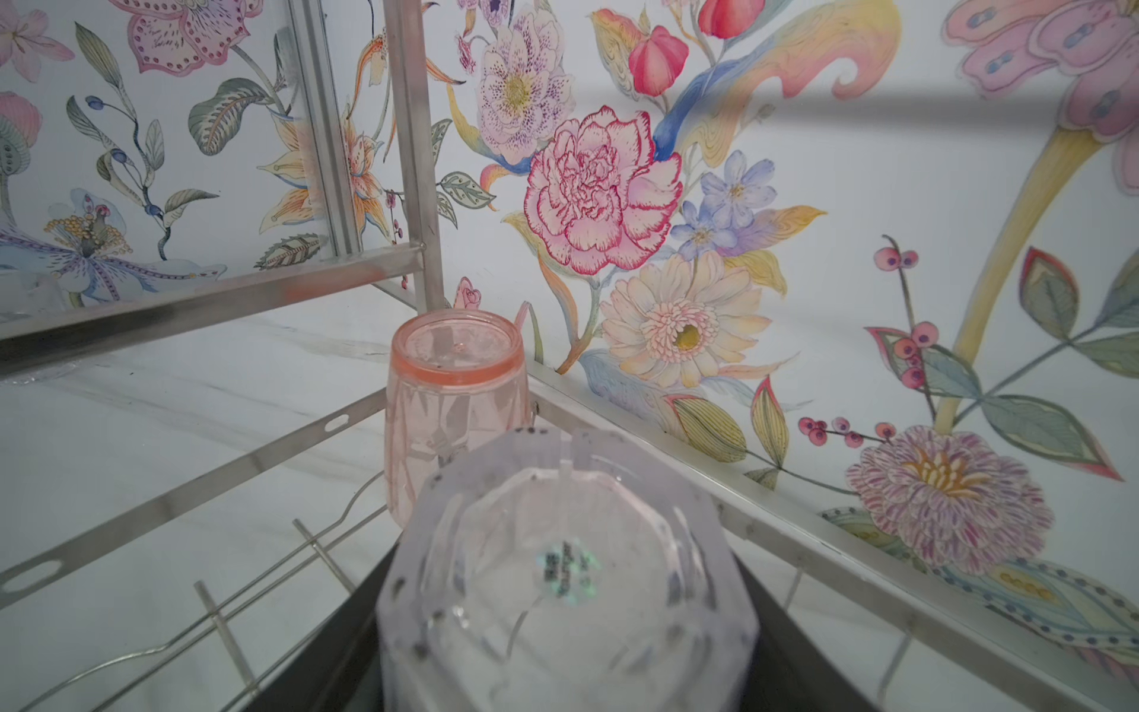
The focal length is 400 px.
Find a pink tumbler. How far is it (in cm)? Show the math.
Position in the image: (455, 401)
Edges: (385, 418), (531, 412)
Apparent size = sqrt((531 - 385)^2 + (418 - 412)^2) = 146 px
Actual size ≈ 6.2 cm
Distance from the camera = focal length * actual size / apparent size = 400 * 6.2 / 146 = 17.0 cm
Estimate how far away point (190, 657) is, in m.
0.18
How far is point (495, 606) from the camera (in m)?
0.07
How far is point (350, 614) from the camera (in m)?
0.06
